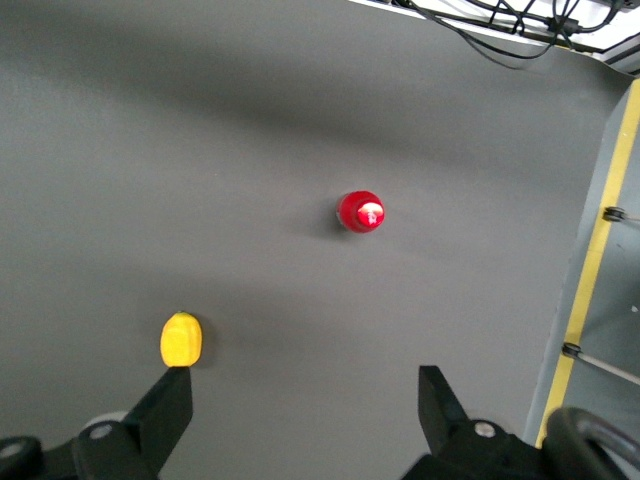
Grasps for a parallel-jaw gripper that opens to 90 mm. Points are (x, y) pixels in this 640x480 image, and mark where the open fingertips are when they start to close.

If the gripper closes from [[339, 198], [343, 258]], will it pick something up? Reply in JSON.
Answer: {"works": false, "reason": "slips"}

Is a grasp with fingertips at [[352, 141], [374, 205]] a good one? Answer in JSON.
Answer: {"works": false, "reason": "finger_hits_object"}

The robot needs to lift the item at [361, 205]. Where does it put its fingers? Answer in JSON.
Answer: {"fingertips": [[332, 215], [397, 208]]}

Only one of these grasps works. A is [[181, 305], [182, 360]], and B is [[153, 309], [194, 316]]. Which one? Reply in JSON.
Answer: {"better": "A", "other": "finger_hits_object"}

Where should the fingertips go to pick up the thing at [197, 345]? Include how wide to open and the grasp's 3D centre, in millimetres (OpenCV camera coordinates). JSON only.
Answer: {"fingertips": [[153, 333], [215, 333]], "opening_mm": 89, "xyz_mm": [-203, 135, 559]}

